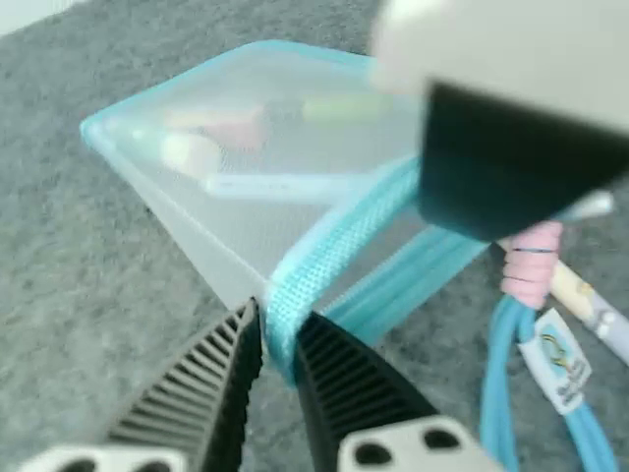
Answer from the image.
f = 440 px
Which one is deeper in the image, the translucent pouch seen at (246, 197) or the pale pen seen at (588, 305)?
translucent pouch
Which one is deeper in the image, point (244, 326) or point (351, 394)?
point (244, 326)
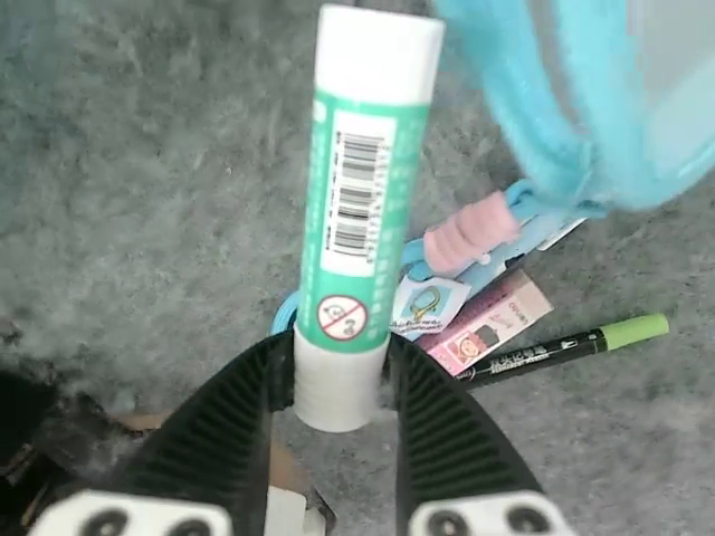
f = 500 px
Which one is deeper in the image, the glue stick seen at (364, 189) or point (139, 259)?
point (139, 259)
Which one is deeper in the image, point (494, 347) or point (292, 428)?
point (292, 428)
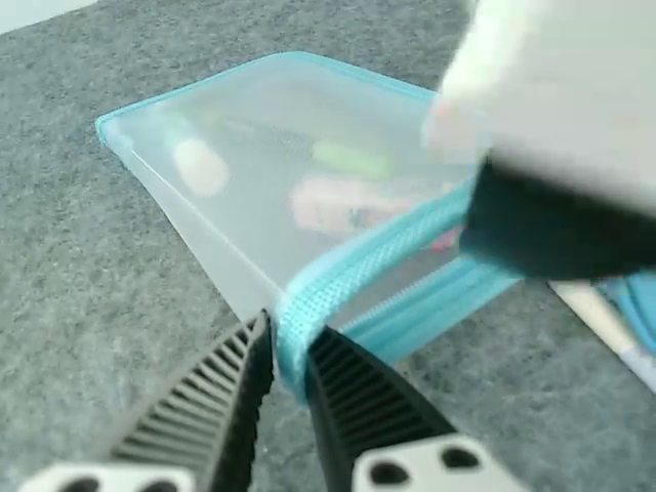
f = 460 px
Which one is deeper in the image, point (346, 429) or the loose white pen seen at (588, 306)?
loose white pen seen at (588, 306)
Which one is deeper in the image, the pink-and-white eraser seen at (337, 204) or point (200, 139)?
point (200, 139)
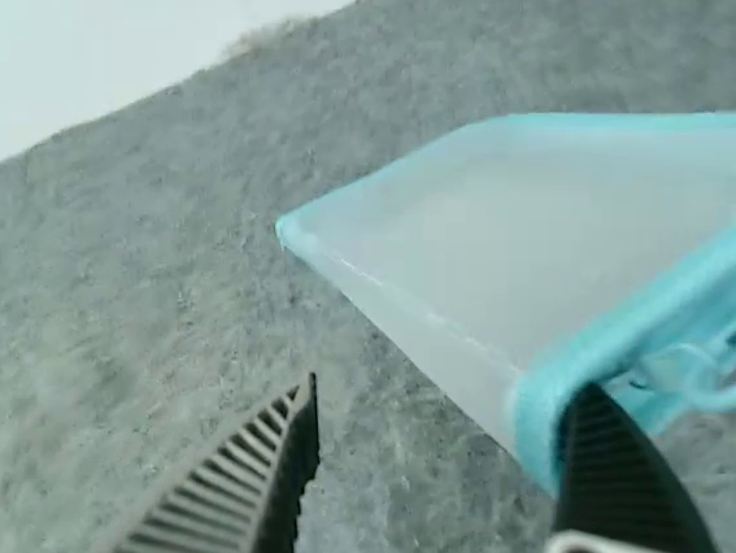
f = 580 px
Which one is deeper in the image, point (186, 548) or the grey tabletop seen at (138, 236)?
grey tabletop seen at (138, 236)
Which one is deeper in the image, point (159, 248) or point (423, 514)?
point (159, 248)
